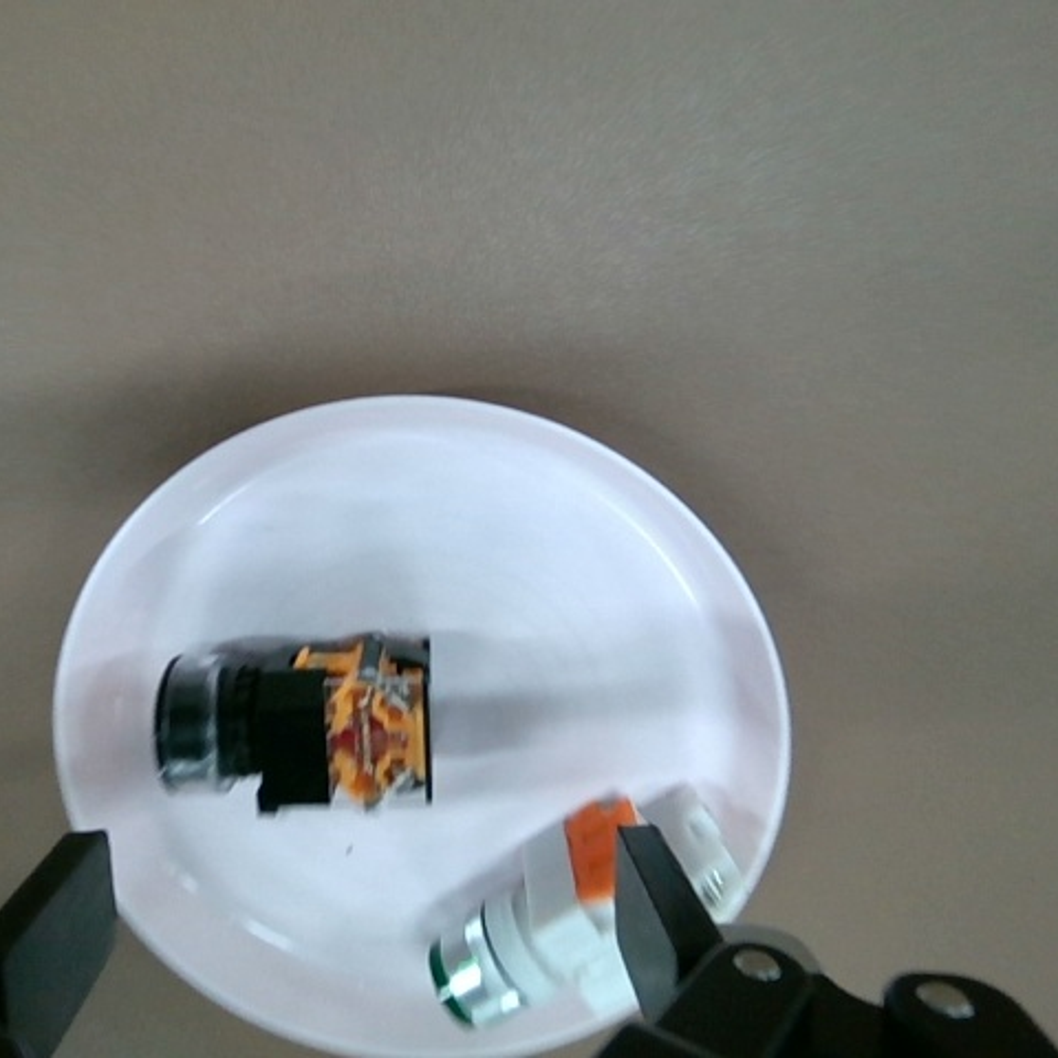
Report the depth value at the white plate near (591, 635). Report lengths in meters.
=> about 0.218 meters
